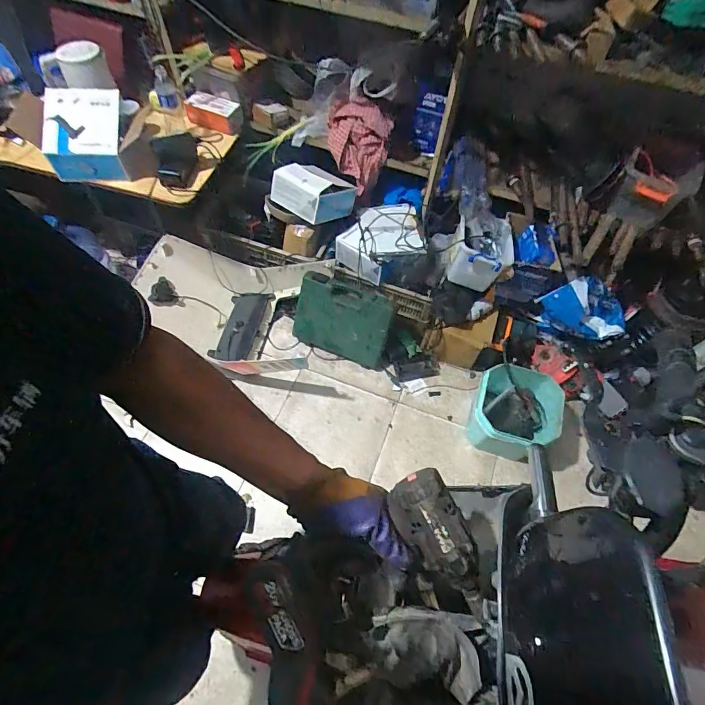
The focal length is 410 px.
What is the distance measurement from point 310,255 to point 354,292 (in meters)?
0.21

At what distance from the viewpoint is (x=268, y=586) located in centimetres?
42.5

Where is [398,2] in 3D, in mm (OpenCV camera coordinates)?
(126, -946, 1112)

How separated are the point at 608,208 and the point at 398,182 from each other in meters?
0.70

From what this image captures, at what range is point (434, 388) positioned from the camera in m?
1.60

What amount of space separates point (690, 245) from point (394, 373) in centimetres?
104.1

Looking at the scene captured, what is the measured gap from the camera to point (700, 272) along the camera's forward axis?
4.352 feet

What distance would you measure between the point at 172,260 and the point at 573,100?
1437mm

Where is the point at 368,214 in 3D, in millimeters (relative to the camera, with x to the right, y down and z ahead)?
(59, -522, 1547)

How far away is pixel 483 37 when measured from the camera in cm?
102.9

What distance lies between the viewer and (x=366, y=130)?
1404 millimetres

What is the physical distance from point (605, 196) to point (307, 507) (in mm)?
1380

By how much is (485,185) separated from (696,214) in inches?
26.15

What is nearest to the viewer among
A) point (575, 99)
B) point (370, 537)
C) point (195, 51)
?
point (370, 537)

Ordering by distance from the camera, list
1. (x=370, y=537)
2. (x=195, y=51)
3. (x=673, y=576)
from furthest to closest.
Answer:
(x=195, y=51) > (x=673, y=576) > (x=370, y=537)

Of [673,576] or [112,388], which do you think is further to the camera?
[673,576]

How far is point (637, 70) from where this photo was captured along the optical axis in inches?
42.38

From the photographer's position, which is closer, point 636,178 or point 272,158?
point 636,178

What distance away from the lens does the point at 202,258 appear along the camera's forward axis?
1593 mm

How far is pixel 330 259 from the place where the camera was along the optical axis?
1.52 metres

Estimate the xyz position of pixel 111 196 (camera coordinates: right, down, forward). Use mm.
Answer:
(-887, -574, 1513)

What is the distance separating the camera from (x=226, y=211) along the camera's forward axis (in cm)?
156.3

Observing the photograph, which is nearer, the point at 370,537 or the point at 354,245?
the point at 370,537
